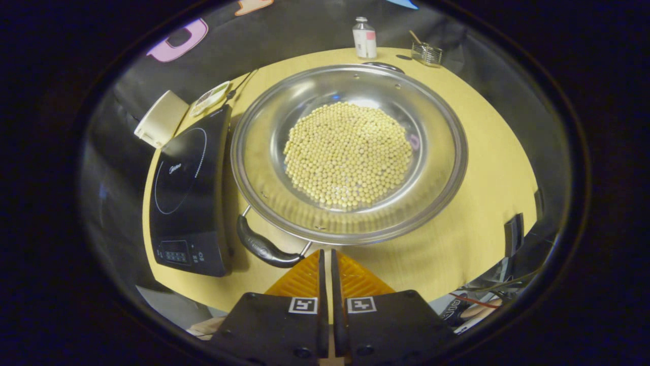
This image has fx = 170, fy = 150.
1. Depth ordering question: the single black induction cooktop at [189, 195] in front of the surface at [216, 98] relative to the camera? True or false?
true
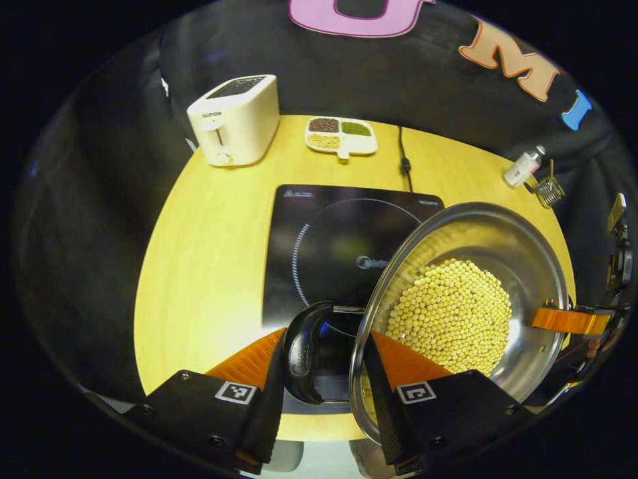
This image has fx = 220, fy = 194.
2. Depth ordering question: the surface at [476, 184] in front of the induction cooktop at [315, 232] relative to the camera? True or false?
false
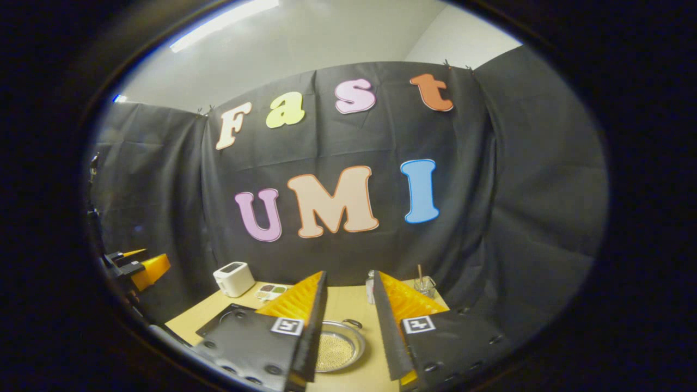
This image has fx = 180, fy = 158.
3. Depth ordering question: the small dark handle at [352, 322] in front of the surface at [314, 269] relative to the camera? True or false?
true
